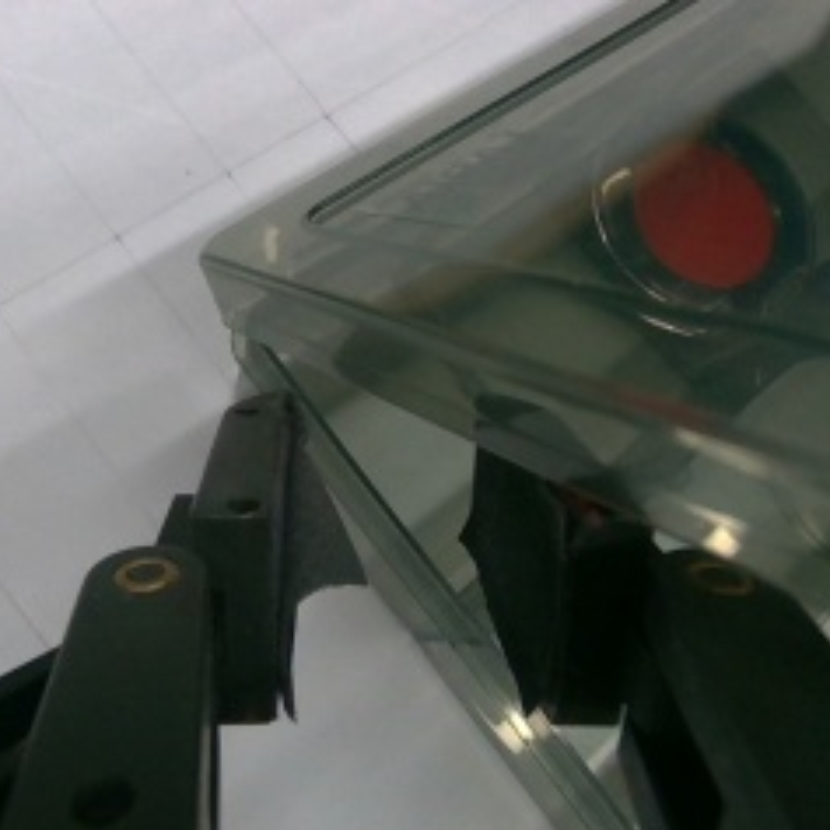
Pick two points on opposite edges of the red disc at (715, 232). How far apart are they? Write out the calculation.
True span ≈ 3.4 cm
Edge pixels: (670, 163), (747, 280)
Span in the image = √((747 − 670)² + (280 − 163)²) = 140 px
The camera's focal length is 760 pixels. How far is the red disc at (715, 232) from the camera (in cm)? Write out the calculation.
Depth = focal length × true span ÷ span in the image = 760 × 3.4 ÷ 140 = 18.5 cm
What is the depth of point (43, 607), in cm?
14.4
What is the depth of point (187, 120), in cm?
17.7
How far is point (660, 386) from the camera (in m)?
0.17
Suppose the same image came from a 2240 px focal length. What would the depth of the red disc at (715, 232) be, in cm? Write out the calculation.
Depth = focal length × true span ÷ span in the image = 2240 × 3.4 ÷ 140 = 54.4 cm
